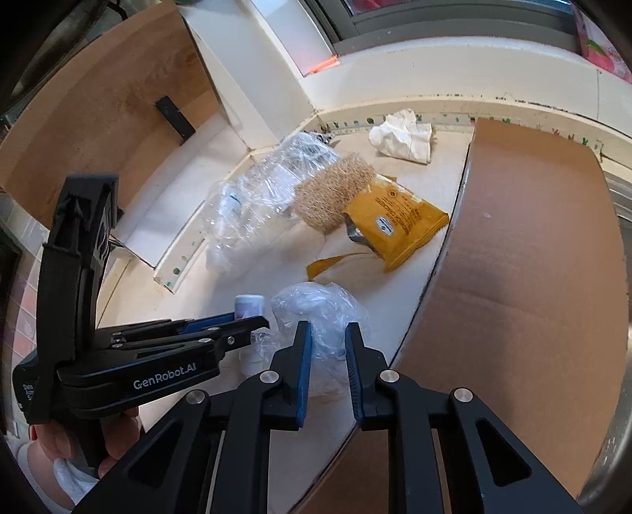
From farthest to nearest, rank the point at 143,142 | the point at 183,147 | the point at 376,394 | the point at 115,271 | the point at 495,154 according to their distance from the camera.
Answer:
the point at 115,271 → the point at 183,147 → the point at 143,142 → the point at 495,154 → the point at 376,394

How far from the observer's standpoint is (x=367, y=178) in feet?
0.663

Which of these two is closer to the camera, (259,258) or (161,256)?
(259,258)

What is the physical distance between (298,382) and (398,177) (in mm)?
224

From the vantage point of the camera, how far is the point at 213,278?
0.288 meters

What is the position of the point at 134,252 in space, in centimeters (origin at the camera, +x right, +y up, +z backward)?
(-28.5, 3.0, -29.1)

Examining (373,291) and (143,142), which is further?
(143,142)

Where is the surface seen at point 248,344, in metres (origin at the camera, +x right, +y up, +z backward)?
(-0.051, -0.050, -0.161)

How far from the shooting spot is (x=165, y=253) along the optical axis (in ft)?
1.067

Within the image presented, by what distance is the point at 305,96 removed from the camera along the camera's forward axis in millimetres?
333

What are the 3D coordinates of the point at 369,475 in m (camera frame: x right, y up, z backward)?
(0.027, -0.117, -0.104)

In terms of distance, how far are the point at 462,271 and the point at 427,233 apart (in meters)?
0.041

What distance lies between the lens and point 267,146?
349 millimetres

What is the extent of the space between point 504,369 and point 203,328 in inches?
7.79

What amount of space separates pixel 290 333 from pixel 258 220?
0.155 m

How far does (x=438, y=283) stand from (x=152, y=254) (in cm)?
38.1

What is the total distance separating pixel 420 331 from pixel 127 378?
155mm

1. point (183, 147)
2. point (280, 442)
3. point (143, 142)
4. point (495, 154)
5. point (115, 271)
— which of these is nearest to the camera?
point (280, 442)

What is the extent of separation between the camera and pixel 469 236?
0.155 m

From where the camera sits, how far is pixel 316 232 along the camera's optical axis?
0.242 meters

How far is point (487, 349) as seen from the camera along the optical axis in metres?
0.114

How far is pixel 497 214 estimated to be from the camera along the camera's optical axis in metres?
0.152

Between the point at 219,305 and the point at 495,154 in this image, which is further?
the point at 219,305
